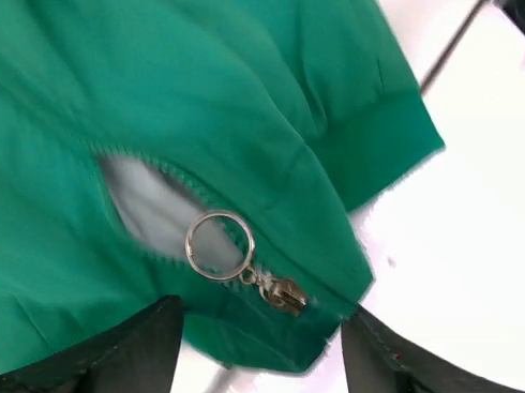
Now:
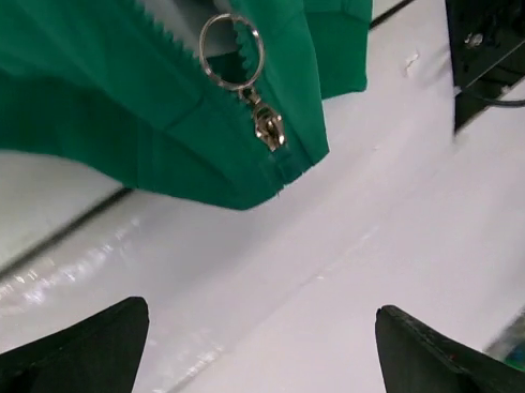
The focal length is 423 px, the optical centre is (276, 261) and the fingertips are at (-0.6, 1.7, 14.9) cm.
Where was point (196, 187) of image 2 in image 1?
[261, 360]
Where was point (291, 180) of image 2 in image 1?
[331, 331]
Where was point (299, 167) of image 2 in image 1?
[336, 315]
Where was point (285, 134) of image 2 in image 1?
[306, 291]
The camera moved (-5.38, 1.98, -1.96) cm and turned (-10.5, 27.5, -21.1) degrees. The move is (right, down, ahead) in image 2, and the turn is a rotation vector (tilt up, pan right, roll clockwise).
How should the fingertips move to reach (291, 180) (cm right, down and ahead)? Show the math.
Match in image 1: (331, 331)
Lens distortion: small
Without the rotation = (331, 331) rotated by (10.5, -27.5, 21.1) degrees = (110, 232)
Disparity in x = 110 - 291 = -181 px
Pixels from centre = 110 - 276 = -166 px
Depth = (focal length * move right - pixels from centre * move ahead) / disparity = (423 * (-5.38) - (-166) * (-1.96)) / (-181) = (-2275.74 - 325.36) / (-181) = -2601.1 / (-181) = 14.4 cm
Right of the camera = (x - centre x) * depth / focal length = (291 - 276) * 14.4 / 423 = 0.5 cm
Down from the camera = (y - centre y) * depth / focal length = (180 - 261) * 14.4 / 423 = -2.8 cm
Offset = (right, down, depth) - fingertips = (0.5, -2.8, 14.4) - (-0.6, 1.7, 14.9) = (1.1, -4.5, -0.5) cm
Would closing now pinch that exact spot? no
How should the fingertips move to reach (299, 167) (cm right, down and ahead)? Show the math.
Match in image 1: (336, 315)
Lens distortion: small
Without the rotation = (336, 315) rotated by (10.5, -27.5, 21.1) degrees = (121, 218)
Disparity in x = 121 - 299 = -178 px
Pixels from centre = 121 - 276 = -155 px
Depth = (focal length * move right - pixels from centre * move ahead) / disparity = (423 * (-5.38) - (-155) * (-1.96)) / (-178) = (-2275.74 - 303.8) / (-178) = -2579.54 / (-178) = 14.5 cm
Right of the camera = (x - centre x) * depth / focal length = (299 - 276) * 14.5 / 423 = 0.8 cm
Down from the camera = (y - centre y) * depth / focal length = (167 - 261) * 14.5 / 423 = -3.2 cm
Offset = (right, down, depth) - fingertips = (0.8, -3.2, 14.5) - (-0.6, 1.7, 14.9) = (1.4, -4.9, -0.4) cm
Would closing now pinch that exact spot? no
